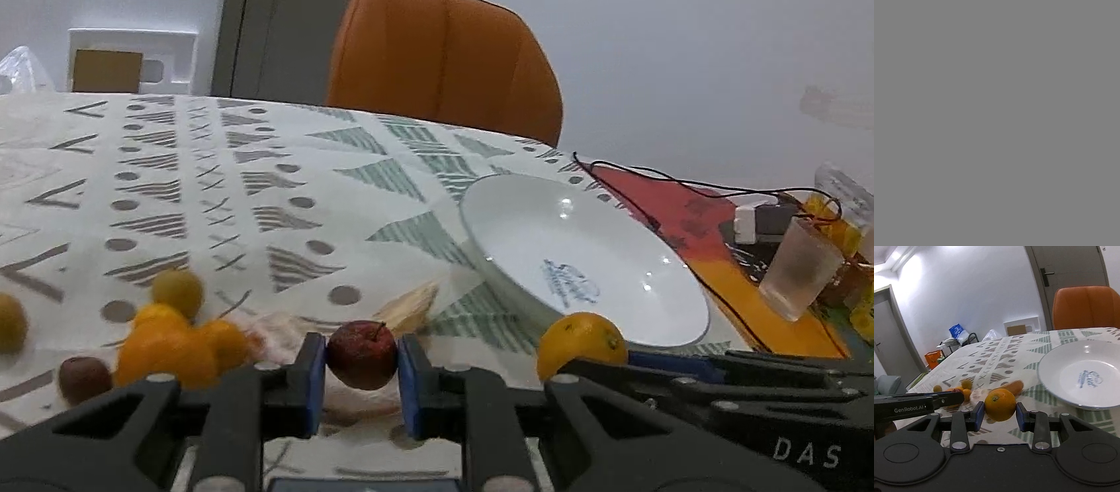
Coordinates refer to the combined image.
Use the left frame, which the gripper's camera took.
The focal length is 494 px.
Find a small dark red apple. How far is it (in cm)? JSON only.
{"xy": [361, 354], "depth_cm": 13.7}
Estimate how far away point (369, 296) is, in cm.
28.8
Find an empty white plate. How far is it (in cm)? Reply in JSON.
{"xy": [582, 250], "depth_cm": 39.2}
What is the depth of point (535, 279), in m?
0.343
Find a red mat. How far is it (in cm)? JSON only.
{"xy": [655, 197], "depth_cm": 62.0}
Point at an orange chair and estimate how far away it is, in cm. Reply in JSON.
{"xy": [444, 58], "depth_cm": 84.3}
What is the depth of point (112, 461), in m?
0.060
